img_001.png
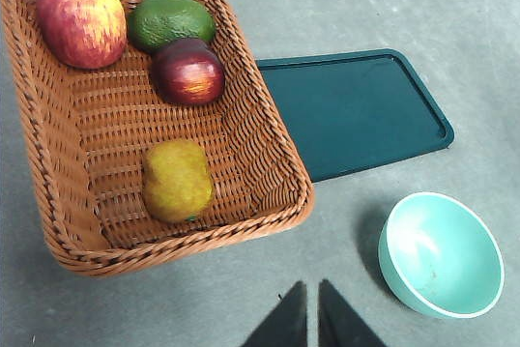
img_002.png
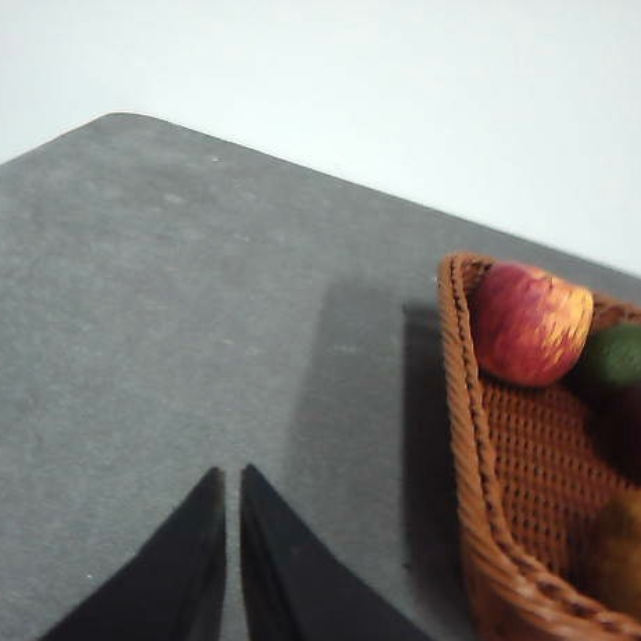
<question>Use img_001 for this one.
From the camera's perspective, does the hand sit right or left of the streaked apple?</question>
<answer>right</answer>
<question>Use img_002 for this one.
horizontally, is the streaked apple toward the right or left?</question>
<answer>right</answer>
